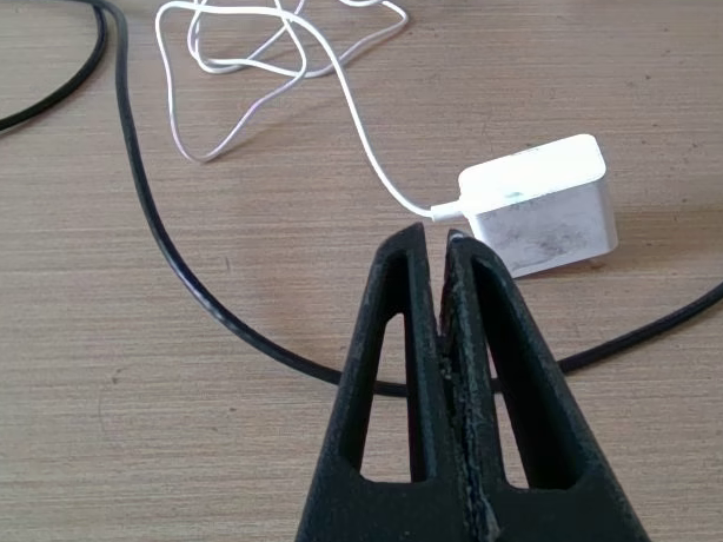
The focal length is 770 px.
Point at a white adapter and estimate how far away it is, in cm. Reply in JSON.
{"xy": [534, 196], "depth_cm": 30.9}
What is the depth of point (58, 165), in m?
0.385
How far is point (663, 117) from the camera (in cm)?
40.7
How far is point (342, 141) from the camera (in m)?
0.396
